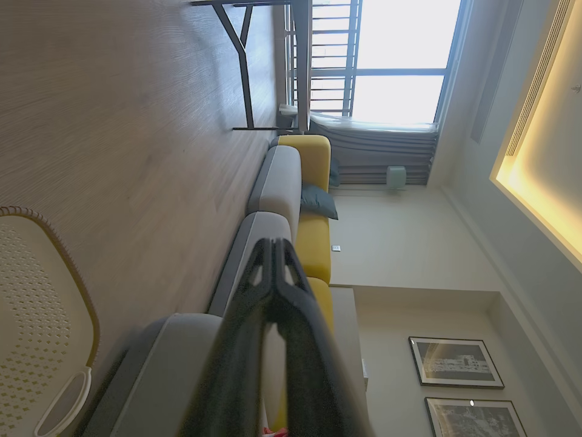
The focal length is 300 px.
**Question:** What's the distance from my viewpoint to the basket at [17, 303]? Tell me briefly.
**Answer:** From the viewpoint of this photo, the basket at [17, 303] is 0.44 meters away.

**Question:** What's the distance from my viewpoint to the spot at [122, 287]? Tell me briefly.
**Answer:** From the viewpoint of this photo, the spot at [122, 287] is 0.77 meters away.

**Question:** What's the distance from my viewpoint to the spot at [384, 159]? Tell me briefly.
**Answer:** From the viewpoint of this photo, the spot at [384, 159] is 3.66 meters away.

